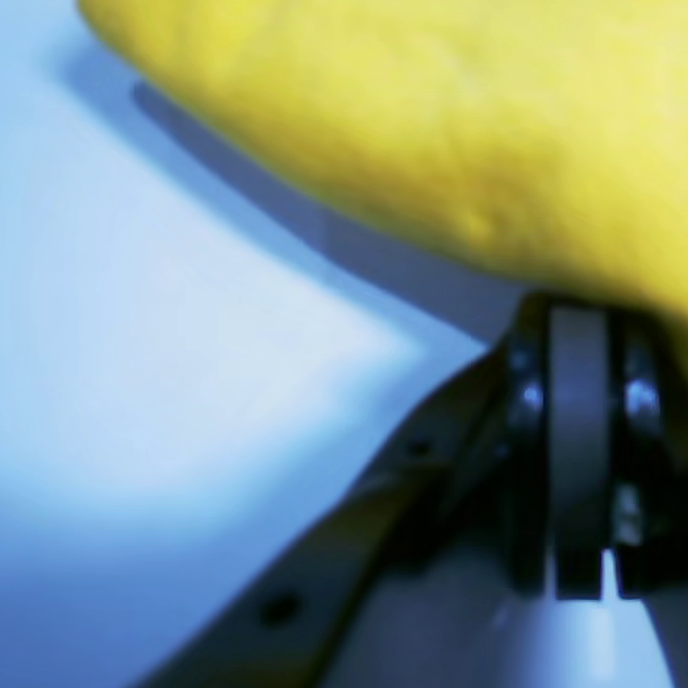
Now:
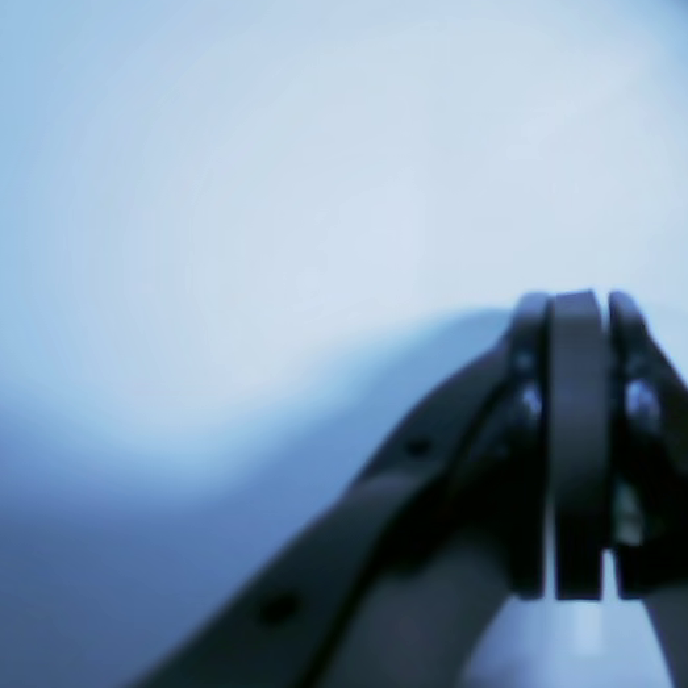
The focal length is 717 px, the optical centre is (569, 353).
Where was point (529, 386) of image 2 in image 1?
on the gripper
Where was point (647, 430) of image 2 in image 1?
on the gripper
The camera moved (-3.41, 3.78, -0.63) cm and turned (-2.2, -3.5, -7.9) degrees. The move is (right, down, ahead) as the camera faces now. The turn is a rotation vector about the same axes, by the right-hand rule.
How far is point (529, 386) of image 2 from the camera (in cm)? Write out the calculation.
Match in image 1: it moves with the camera, so can't triangulate
Estimated depth ≈ 9.3 cm
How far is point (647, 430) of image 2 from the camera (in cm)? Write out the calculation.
Match in image 1: it moves with the camera, so can't triangulate
Estimated depth ≈ 8.7 cm
